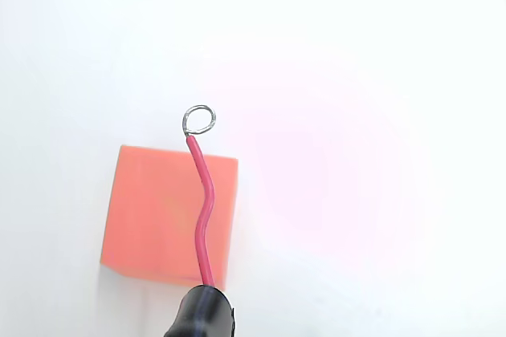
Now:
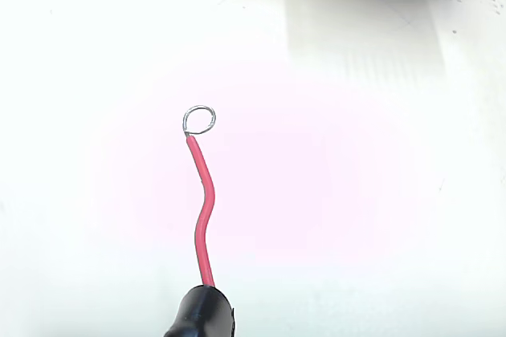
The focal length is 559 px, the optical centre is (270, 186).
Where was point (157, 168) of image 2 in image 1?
[499, 240]
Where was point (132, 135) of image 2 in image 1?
[480, 205]
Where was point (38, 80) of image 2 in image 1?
[382, 122]
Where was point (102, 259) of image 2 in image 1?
[456, 319]
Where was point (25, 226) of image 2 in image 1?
[385, 284]
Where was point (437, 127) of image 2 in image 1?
out of view
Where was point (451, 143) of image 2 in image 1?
out of view
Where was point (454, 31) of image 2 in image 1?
out of view
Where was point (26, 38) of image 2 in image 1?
[355, 62]
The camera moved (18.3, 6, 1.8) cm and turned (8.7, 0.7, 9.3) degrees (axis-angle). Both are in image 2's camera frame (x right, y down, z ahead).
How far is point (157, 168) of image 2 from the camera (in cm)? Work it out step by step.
Same point in image 1: (499, 240)
Lens distortion: too large to triangulate
Depth by eye ≈ 25.9 cm
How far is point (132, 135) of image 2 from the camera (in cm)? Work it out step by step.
Same point in image 1: (480, 205)
Lens distortion: too large to triangulate
Depth by eye ≈ 26.6 cm
